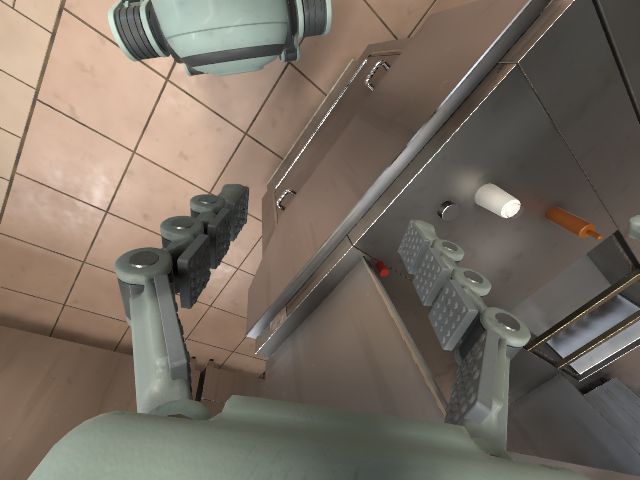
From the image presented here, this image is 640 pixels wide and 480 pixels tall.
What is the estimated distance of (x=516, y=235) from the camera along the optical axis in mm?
537

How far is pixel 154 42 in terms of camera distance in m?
0.559

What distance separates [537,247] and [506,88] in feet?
1.153

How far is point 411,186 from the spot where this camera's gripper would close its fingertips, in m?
0.328

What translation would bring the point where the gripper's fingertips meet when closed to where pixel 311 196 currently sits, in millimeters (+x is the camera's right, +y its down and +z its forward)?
(-26, -103, 534)

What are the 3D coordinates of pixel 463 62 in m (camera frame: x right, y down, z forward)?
(0.225, -0.278, 0.428)

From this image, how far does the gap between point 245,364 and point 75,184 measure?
1.533 metres

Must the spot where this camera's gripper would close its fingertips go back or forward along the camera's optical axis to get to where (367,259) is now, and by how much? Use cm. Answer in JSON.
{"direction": "forward", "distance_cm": 35.1}

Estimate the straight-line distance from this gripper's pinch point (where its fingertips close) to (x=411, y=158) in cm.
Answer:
36.8

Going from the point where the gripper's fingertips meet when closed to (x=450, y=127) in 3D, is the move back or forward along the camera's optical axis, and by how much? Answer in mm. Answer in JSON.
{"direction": "forward", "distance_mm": 262}

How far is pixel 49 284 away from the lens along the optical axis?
1402mm

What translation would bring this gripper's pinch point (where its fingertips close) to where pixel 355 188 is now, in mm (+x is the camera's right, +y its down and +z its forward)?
(64, -92, 372)

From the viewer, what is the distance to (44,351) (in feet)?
4.504

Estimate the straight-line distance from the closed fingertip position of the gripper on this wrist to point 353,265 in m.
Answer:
0.361

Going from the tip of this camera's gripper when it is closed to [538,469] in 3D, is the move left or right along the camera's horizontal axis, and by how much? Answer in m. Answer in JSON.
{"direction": "right", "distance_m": 0.030}

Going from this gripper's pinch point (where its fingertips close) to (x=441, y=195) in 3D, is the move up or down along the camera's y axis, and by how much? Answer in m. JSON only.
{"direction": "up", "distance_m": 0.068}

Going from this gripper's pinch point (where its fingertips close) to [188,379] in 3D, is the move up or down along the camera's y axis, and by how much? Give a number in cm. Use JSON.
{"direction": "down", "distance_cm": 3.8}

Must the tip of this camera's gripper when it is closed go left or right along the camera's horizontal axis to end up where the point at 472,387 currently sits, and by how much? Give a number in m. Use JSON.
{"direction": "right", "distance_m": 0.036}

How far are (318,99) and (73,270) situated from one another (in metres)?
1.472

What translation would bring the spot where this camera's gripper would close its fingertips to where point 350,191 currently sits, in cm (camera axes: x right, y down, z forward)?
(5.5, -8.8, 38.2)
